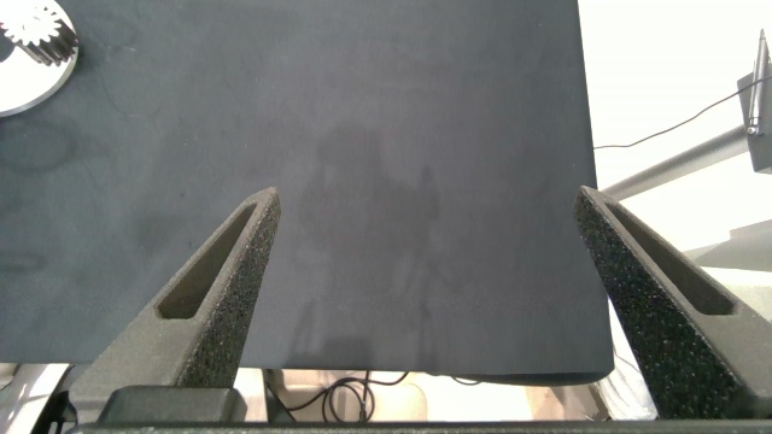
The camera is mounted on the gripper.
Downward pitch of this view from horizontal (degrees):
74
